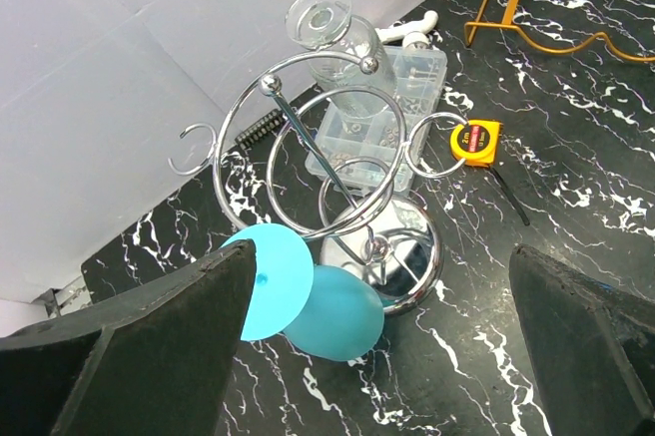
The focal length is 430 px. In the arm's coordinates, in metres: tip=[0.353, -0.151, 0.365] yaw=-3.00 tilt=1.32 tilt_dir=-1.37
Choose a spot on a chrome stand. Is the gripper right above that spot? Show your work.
Chrome stand: pixel (381, 243)
Going straight down, the gripper lands at: (457, 353)
Offset right in the image ≈ -0.076 m
Offset up in the image ≈ 0.119 m
Image right, in the arm's axes = (cos(yaw), sin(yaw)) = (cos(-3.00), sin(-3.00)) = (-0.990, -0.141)
Image up, in the arm's axes = (-sin(yaw), cos(yaw)) = (0.141, -0.990)
Move = offset right × image right + offset up × image up = -0.076 × (-0.990, -0.141) + 0.119 × (0.141, -0.990) = (0.092, -0.107) m
Goal = tip + move = (0.353, -0.151) + (0.092, -0.107) = (0.445, -0.258) m
Length of the move = √(0.092² + (-0.107)²) = 0.141 m
Lined up (within 0.02 m)? 0.141 ≥ 0.02, so no
